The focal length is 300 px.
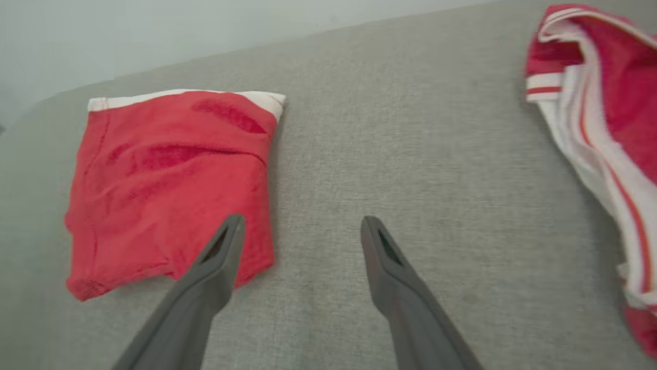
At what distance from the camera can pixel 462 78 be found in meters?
0.226

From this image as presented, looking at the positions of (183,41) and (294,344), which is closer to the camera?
(294,344)

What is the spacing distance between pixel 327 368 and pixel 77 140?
14.36 inches

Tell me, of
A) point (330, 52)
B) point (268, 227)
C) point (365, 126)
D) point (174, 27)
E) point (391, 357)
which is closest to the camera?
point (391, 357)

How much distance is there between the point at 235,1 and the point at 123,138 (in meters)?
0.495

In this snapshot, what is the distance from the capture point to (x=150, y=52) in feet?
2.287

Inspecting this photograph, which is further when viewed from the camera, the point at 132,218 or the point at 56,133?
the point at 56,133

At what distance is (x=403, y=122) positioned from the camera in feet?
0.696

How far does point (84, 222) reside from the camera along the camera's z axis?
0.178 metres

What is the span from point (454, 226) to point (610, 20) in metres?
0.127

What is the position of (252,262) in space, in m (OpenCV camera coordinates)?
(-0.040, 0.041, 0.157)

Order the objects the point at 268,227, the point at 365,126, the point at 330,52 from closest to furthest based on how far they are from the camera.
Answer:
the point at 268,227, the point at 365,126, the point at 330,52

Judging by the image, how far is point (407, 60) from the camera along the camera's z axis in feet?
0.835

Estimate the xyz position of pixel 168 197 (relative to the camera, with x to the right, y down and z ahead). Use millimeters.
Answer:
(-97, 8, 174)

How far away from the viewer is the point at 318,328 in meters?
0.151

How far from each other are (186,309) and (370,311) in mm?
105

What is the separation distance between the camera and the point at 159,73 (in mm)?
385

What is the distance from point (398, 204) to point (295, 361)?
9.9 centimetres

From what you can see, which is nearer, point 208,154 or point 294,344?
point 294,344

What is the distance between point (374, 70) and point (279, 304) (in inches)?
7.92

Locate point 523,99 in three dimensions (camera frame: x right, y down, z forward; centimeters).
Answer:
(12.7, -5.6, 20.1)

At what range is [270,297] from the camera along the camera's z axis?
0.164 metres

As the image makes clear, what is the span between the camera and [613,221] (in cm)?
14.9
